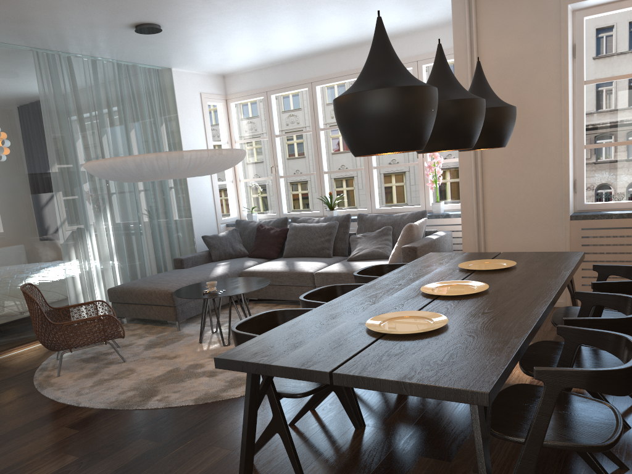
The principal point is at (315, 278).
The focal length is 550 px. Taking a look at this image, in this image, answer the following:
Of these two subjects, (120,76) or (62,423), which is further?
(120,76)

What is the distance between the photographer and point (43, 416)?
138 inches

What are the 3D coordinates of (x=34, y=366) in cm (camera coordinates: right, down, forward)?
(-237, 75, 459)

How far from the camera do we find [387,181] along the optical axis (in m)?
62.9

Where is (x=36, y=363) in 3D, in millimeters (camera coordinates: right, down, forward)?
(-2388, 733, 4666)

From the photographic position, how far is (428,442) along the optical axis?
272 cm

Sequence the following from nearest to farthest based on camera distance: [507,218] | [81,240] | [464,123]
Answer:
1. [464,123]
2. [507,218]
3. [81,240]

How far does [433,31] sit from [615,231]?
2891 mm

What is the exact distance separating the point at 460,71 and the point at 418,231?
4.81 ft

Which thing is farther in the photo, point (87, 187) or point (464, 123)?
point (87, 187)

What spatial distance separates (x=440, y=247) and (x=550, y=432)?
3.58 metres

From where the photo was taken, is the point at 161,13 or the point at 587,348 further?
the point at 161,13

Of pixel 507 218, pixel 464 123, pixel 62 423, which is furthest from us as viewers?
pixel 507 218

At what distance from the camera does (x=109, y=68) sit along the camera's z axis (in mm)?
5881

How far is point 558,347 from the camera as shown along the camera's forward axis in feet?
8.86

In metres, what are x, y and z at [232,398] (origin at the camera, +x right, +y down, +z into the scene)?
(-0.54, 0.77, 3.51)

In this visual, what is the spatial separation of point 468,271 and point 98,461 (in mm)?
2377

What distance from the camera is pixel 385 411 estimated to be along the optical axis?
3101mm

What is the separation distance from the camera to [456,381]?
1.71 metres

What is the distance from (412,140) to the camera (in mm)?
2055

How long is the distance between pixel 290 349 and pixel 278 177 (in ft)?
17.6

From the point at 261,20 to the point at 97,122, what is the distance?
2.09 metres

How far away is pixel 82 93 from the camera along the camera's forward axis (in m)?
5.61
